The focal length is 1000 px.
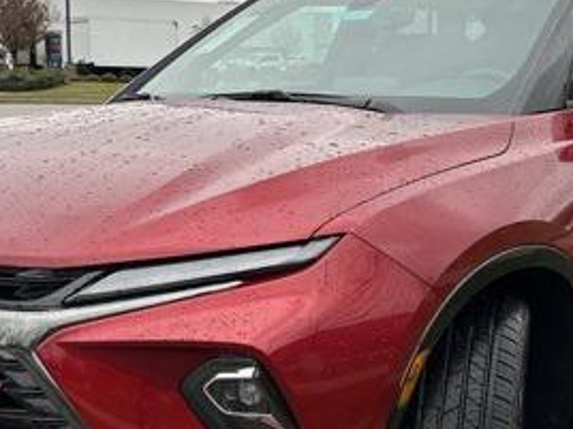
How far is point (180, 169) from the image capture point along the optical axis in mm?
2177

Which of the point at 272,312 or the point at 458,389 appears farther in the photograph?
the point at 458,389

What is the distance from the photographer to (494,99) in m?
2.67

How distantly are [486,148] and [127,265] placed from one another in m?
0.96

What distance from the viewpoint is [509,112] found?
260 centimetres

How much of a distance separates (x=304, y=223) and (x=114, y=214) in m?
0.37

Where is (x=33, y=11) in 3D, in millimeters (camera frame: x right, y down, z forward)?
(-12289, -9839, 49000)

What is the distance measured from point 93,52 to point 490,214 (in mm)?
51177

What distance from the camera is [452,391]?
7.06 feet

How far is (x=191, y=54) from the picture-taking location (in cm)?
381

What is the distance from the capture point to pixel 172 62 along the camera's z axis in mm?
3829

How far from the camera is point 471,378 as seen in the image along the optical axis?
2.17 m

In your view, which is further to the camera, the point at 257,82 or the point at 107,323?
the point at 257,82

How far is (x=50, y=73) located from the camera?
116 feet

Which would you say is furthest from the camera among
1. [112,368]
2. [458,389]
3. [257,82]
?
[257,82]

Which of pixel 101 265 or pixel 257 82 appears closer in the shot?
pixel 101 265

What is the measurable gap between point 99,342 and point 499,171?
1.04m

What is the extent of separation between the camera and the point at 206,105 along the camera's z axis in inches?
118

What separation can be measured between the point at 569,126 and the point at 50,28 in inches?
2344

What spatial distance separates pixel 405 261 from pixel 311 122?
651mm

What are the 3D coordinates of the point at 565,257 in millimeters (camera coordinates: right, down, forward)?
(684, 105, 2461)

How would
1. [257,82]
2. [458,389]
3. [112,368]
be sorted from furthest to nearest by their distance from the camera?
1. [257,82]
2. [458,389]
3. [112,368]

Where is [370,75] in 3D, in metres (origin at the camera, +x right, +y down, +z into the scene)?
(0.26, -0.42, 3.05)
